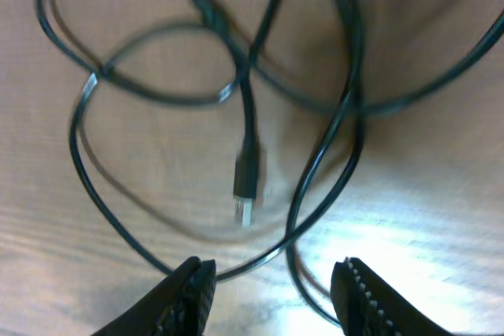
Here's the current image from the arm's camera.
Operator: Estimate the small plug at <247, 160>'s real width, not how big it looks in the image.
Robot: 1.2 cm
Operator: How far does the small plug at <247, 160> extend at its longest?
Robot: 4.6 cm
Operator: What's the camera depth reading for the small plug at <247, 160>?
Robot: 15.7 cm
